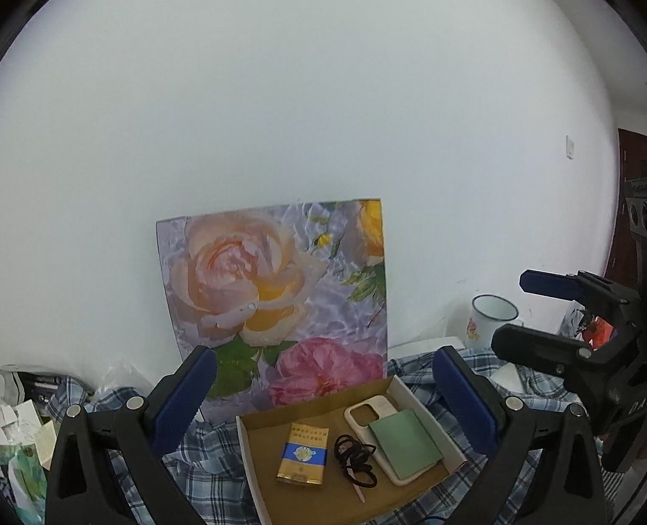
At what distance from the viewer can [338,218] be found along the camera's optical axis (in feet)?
1.08

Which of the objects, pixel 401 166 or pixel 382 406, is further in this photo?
pixel 401 166

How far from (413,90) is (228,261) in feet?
1.25

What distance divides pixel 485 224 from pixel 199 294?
1.814ft

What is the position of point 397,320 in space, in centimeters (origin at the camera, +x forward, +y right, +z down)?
(46.6, 13.8, 10.8)

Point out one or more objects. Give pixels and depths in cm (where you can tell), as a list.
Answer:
- thin pink stick (358,492): 21.1 cm
- shallow cardboard box (258,485)
- blue plaid cloth (207,473): 21.9 cm

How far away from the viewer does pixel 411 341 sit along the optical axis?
50.1cm

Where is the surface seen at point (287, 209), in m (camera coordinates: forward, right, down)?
(0.309, -0.044, -0.064)

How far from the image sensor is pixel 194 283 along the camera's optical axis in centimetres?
28.5

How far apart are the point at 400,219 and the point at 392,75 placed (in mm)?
238

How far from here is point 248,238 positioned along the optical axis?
29.8 centimetres

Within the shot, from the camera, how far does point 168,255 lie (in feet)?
0.89

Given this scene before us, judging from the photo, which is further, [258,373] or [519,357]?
[258,373]

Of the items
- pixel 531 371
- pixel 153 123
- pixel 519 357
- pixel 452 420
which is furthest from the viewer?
pixel 531 371

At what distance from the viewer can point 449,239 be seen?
454mm

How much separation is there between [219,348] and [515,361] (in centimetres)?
31.2

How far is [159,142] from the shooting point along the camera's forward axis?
24.4 cm

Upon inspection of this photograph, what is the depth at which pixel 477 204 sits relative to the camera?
1.500ft
